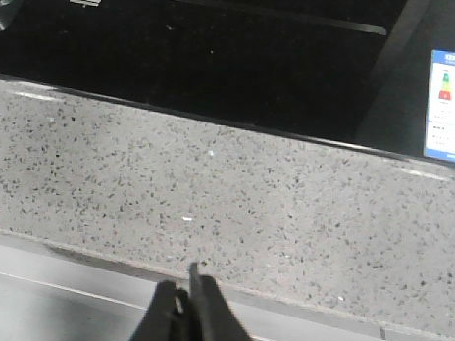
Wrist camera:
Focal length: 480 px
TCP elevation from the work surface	118 millimetres
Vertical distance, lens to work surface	239 millimetres
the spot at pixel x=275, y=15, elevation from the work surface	0 millimetres
